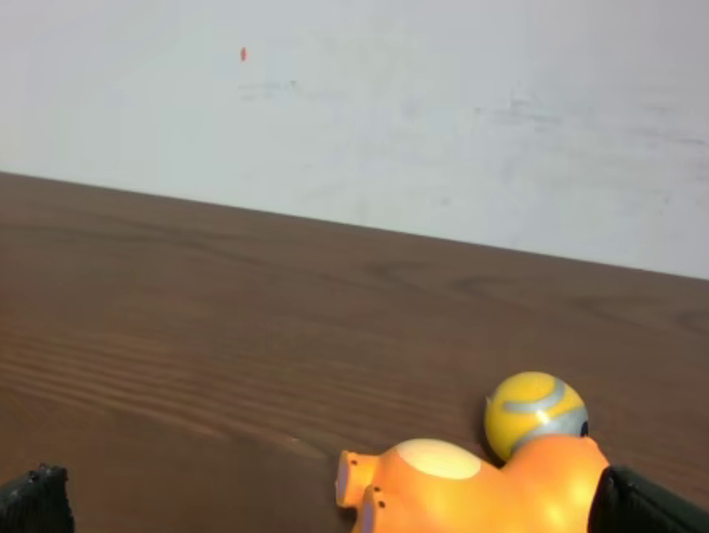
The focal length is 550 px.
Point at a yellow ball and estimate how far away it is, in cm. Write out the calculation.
Location: (538, 409)
Edge pixels: (485, 426), (579, 395)
Apparent size = √((579 − 485)² + (426 − 395)²) = 99 px
Real size ≈ 5.5 cm
Distance = focal length × real size / apparent size = 550 × 5.5 / 99 = 30.6 cm
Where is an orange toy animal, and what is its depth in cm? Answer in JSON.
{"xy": [462, 522], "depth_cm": 22.0}
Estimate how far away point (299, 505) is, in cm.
29.5
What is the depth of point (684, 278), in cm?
58.5
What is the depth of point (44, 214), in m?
0.57
